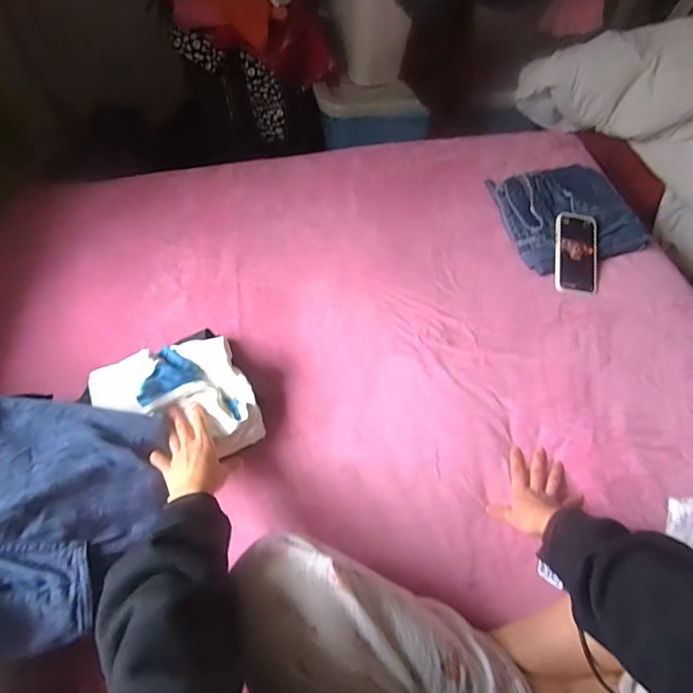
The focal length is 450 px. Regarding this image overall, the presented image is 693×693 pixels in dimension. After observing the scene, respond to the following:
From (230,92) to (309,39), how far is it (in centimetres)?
26.8

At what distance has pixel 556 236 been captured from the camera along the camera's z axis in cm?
87.3

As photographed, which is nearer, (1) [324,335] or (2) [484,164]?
(1) [324,335]

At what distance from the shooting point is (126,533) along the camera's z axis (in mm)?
575

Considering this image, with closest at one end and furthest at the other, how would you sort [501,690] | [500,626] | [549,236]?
[501,690]
[500,626]
[549,236]

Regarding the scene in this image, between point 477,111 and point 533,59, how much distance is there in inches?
6.93

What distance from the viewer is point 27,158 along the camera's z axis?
101.3 cm

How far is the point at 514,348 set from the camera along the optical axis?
789mm

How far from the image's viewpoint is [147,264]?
87.3cm

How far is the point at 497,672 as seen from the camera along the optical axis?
0.505m

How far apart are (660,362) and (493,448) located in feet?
1.140

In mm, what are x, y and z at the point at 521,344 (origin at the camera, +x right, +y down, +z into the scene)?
(310, -3, 792)

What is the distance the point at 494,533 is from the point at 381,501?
0.165 meters

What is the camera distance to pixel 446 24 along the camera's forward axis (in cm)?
102.7

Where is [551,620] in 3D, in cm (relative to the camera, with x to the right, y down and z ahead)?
(26.6, 35.5, 57.9)

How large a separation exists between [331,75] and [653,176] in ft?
3.054

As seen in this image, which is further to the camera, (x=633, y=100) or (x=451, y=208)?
(x=633, y=100)

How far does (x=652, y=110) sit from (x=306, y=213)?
974 mm

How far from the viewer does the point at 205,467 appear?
0.563 m

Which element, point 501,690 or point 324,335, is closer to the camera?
point 501,690

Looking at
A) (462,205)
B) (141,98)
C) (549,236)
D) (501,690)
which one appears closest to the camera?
(501,690)

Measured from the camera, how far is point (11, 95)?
998 mm

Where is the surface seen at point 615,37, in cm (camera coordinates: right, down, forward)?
(69.3, -79.5, 115.1)
